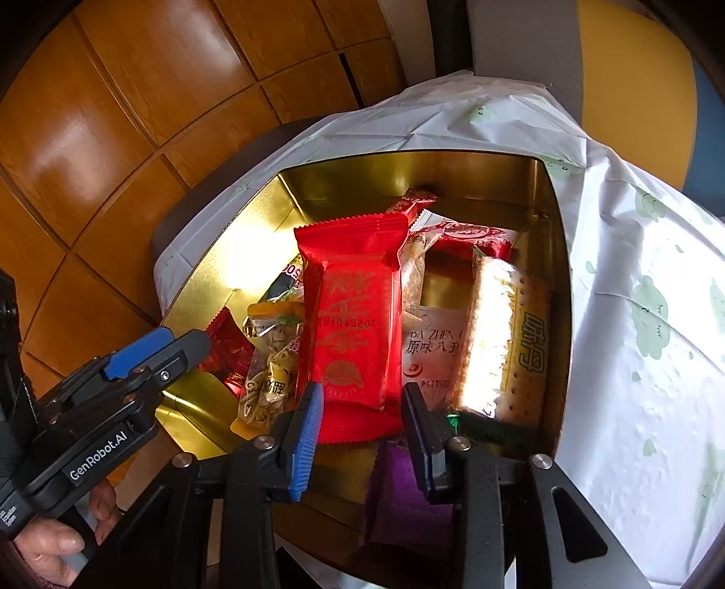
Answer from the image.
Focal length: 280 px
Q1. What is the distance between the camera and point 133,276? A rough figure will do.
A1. 62cm.

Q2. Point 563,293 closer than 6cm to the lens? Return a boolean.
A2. False

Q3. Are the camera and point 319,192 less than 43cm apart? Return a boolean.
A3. True

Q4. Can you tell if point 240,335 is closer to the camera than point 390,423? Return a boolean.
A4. False

